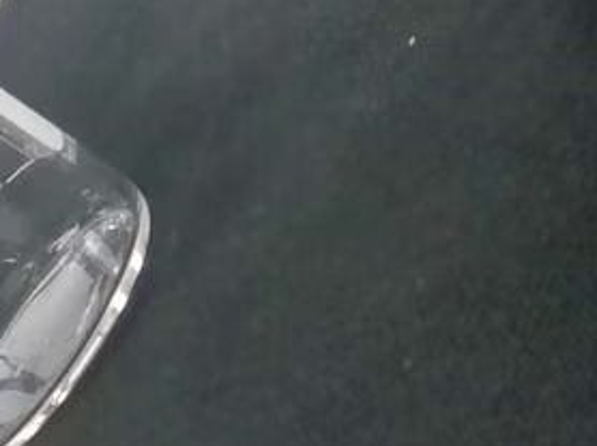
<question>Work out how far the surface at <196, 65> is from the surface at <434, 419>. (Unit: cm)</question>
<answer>Approx. 15.9 cm.</answer>
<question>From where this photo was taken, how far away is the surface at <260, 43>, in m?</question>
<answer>Approx. 0.252 m.</answer>
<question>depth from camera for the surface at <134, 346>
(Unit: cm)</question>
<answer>Approx. 21.0 cm.</answer>
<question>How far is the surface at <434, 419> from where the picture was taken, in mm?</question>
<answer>Approx. 132 mm.</answer>
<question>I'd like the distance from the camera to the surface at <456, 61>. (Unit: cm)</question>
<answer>Approx. 17.8 cm.</answer>
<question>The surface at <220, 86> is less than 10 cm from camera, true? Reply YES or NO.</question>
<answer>NO.</answer>
